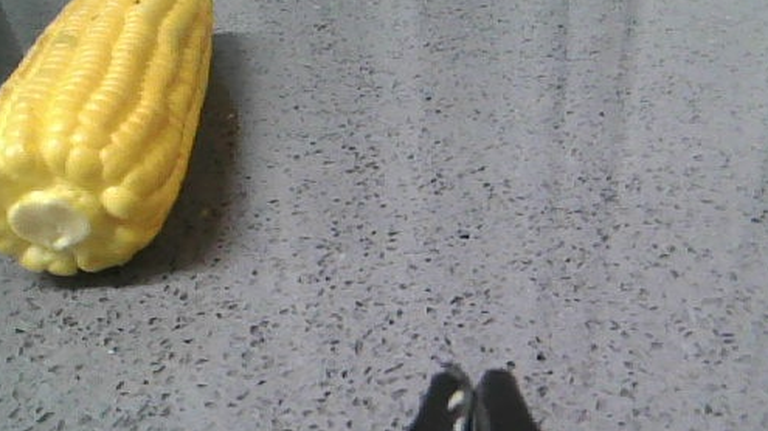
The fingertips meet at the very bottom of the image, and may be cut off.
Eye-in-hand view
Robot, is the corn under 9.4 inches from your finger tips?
Yep
